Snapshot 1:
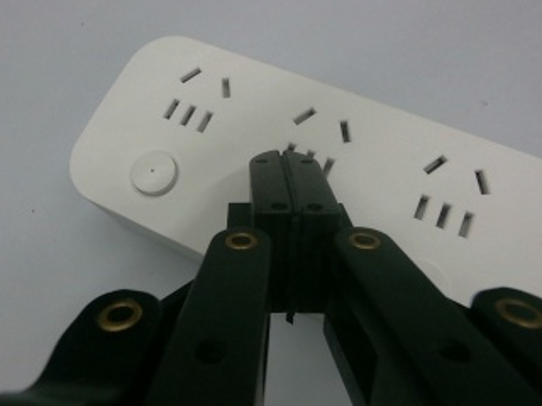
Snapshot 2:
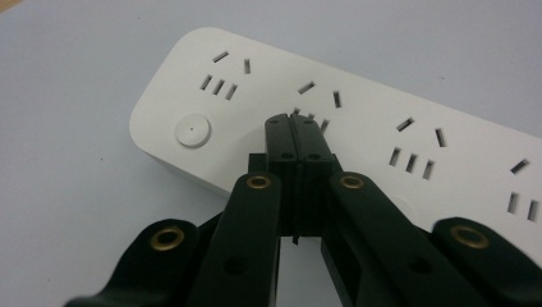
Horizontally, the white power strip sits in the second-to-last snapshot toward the right.
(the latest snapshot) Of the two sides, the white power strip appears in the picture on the right.
